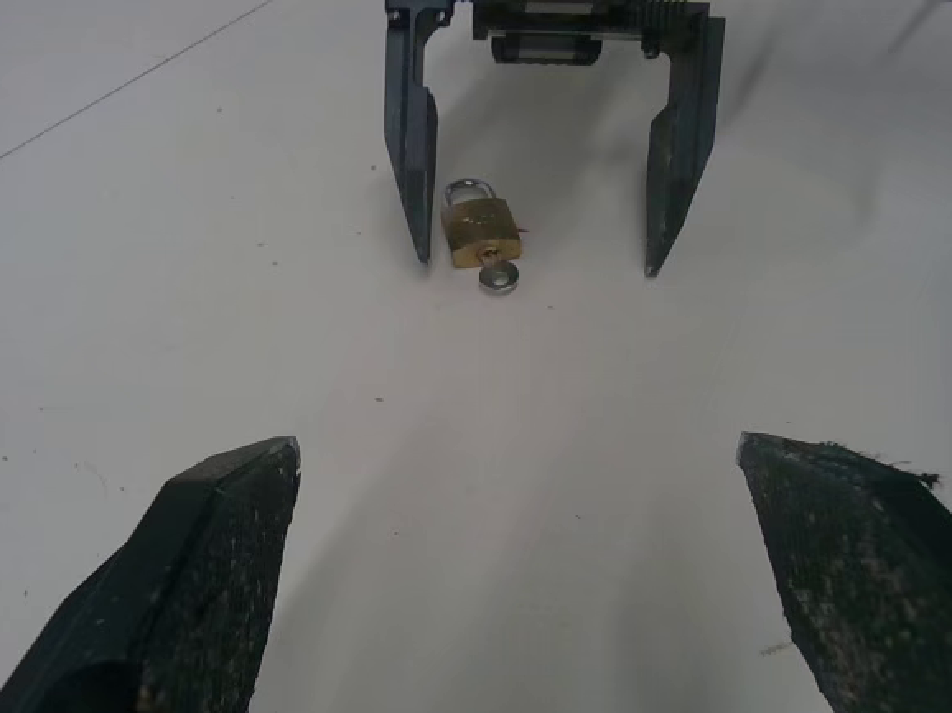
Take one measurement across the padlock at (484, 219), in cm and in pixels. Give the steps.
Real size ≈ 2.3 cm
Opposite edges: (444, 228), (512, 214)
Size in the image = sqrt((512 - 444)^2 + (228 - 214)^2) = 69 px
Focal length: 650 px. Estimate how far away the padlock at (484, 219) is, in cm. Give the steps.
Distance from the camera = focal length * real size / size in the image = 650 * 2.3 / 69 = 21.7 cm
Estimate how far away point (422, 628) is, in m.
0.145
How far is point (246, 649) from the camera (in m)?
0.078
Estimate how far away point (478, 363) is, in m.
0.190
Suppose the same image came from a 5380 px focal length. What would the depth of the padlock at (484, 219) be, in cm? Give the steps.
Distance from the camera = focal length * real size / size in the image = 5380 * 2.3 / 69 = 179.3 cm
